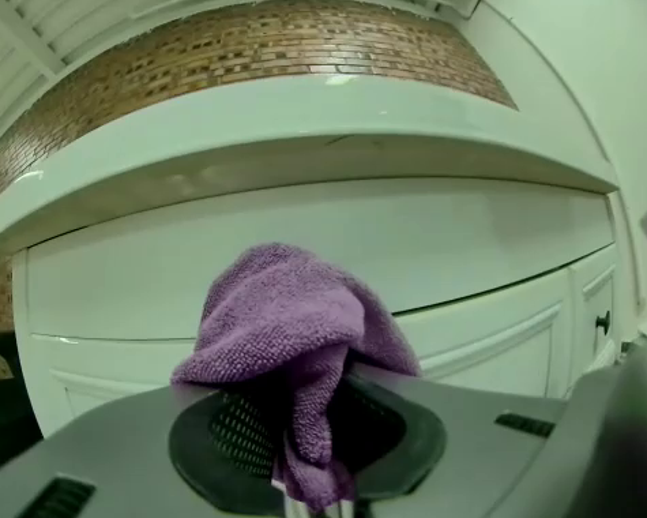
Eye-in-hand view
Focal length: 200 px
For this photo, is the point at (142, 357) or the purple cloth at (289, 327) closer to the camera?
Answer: purple cloth at (289, 327)
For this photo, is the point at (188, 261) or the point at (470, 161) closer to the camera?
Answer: point at (188, 261)
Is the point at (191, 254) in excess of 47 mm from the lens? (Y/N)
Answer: Y
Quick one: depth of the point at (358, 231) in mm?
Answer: 133
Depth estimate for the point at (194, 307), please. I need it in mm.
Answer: 113
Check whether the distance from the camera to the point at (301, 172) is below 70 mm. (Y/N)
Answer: N
